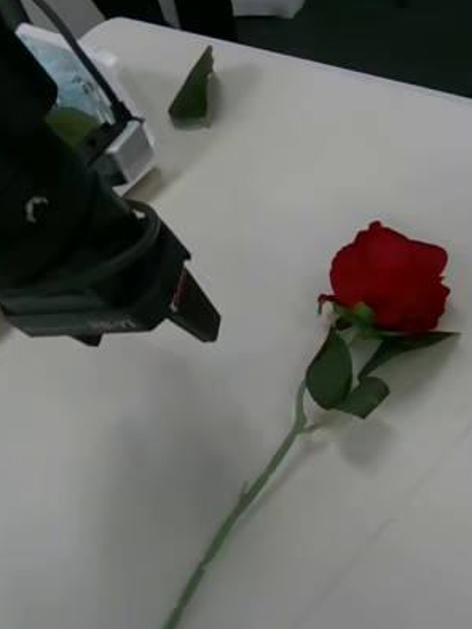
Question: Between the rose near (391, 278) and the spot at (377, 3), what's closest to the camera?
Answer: the rose near (391, 278)

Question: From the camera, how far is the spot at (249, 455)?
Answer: 43 cm

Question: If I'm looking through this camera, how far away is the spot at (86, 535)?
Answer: 44 cm

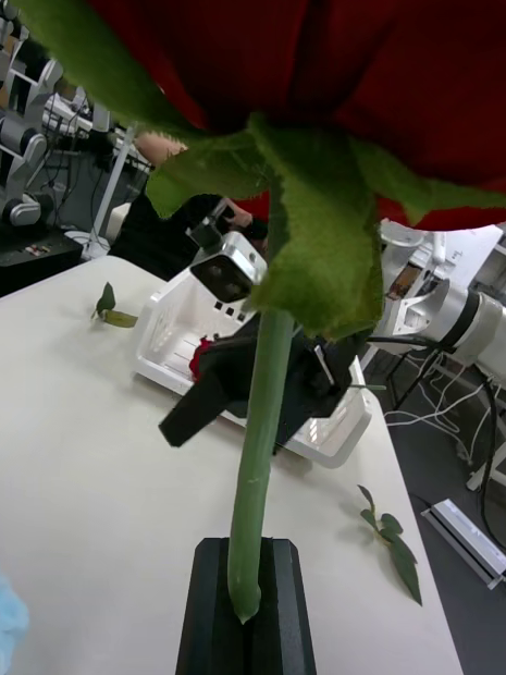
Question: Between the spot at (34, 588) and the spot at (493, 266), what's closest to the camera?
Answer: the spot at (34, 588)

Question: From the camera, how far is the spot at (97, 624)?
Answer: 33 cm

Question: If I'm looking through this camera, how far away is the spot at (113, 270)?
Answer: 94 cm

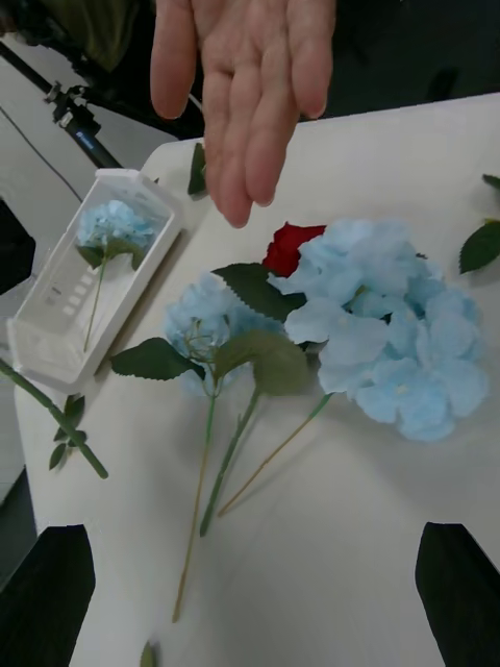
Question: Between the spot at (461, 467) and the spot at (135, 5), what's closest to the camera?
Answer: the spot at (461, 467)

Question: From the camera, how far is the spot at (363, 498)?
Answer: 29 cm

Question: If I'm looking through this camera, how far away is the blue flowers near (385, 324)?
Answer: 24 cm

